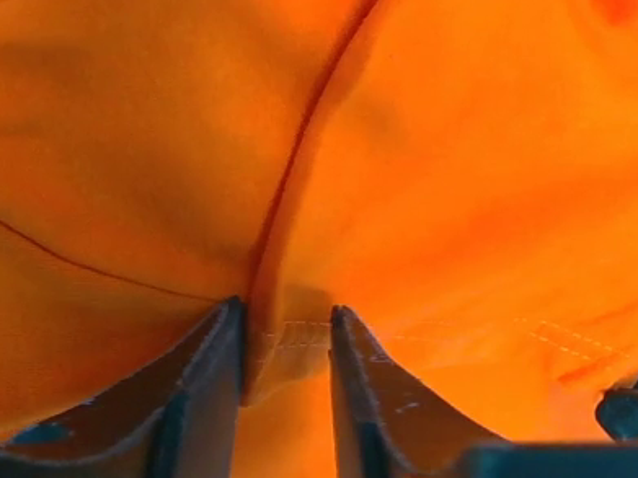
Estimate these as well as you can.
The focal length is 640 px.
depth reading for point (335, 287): 6.0 in
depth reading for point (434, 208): 6.3 in
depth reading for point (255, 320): 5.8 in
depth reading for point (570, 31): 6.1 in
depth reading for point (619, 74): 6.6 in
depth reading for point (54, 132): 4.2 in
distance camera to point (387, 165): 5.7 in
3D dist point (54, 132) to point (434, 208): 3.6 in
